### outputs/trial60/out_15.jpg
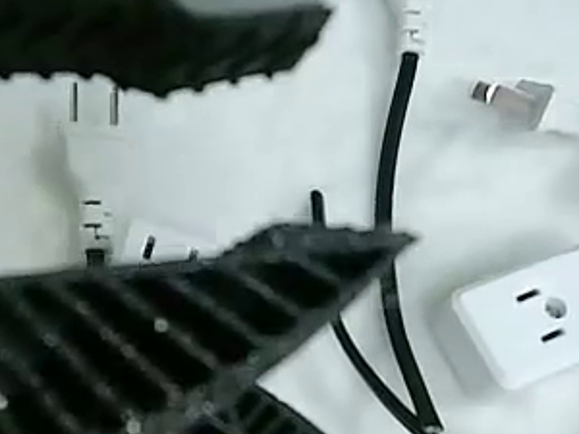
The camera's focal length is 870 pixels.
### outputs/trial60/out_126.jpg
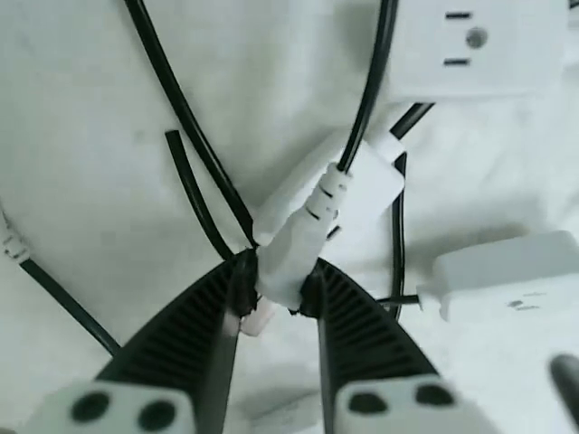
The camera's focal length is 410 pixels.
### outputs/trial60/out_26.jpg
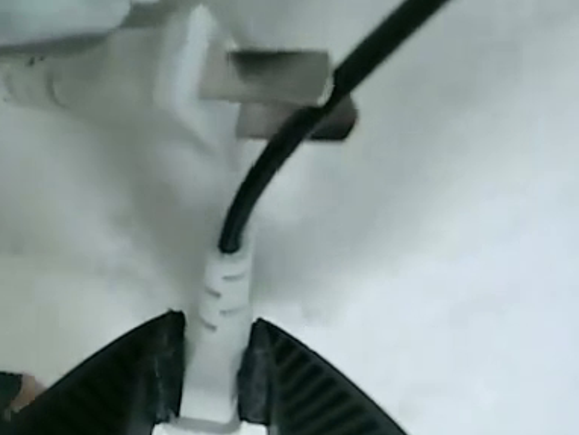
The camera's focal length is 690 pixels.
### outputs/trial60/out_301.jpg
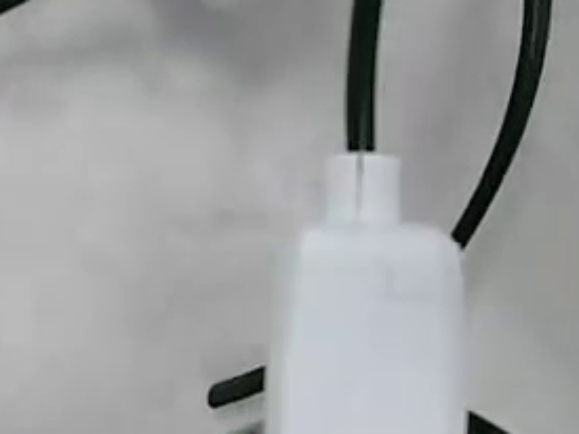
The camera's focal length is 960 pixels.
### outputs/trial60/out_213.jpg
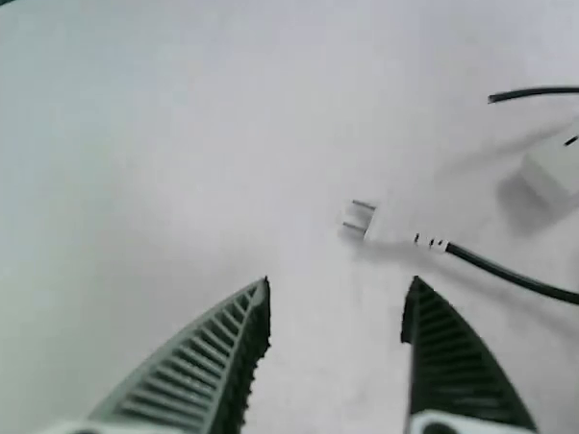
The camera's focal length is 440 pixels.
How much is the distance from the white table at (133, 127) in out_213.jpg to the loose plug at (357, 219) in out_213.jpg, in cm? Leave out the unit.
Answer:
12.6
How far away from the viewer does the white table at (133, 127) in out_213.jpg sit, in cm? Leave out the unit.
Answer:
22.8
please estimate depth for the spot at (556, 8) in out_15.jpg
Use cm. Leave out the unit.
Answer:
32.1
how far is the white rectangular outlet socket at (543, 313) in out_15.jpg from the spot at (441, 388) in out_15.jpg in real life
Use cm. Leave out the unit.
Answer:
3.5
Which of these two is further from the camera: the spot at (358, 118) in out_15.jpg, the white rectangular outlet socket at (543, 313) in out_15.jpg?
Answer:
spot at (358, 118) in out_15.jpg
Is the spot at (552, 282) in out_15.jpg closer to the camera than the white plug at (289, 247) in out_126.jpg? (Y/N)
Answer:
N
